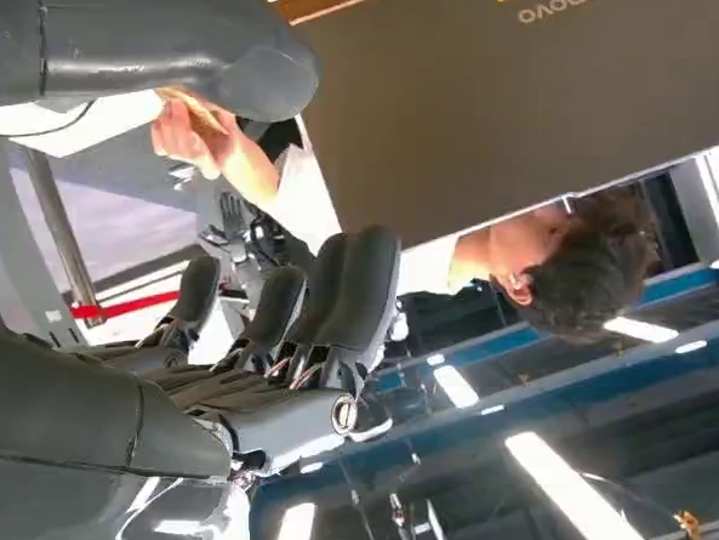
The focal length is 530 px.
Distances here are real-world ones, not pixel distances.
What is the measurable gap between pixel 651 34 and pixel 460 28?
11.0 cm

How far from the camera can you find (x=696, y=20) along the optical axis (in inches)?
12.78

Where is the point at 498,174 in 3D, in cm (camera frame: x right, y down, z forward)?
(7.8, -5.5, 30.8)

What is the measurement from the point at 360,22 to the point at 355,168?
10.5 cm

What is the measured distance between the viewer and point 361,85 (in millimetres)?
334

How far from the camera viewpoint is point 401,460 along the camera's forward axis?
145.78 inches

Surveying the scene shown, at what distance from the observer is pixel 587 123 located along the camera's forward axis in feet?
1.024

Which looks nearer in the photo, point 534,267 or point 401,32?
point 401,32

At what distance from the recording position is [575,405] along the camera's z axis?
3876 millimetres

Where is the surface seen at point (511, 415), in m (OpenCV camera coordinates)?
(1.067, 1.036, 3.831)

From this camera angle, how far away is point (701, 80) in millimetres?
313

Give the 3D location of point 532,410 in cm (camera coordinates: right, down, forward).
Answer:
(122.3, 100.3, 385.0)

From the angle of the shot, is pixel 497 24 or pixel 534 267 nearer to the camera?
pixel 497 24

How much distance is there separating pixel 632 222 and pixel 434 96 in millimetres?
598

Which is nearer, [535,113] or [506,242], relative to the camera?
[535,113]

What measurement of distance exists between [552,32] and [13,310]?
137.4cm

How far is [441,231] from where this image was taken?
0.987 feet

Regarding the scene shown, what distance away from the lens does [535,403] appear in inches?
150.90

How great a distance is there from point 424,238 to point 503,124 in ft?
0.275

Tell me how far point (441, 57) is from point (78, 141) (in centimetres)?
43.9

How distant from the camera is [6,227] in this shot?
4.240ft
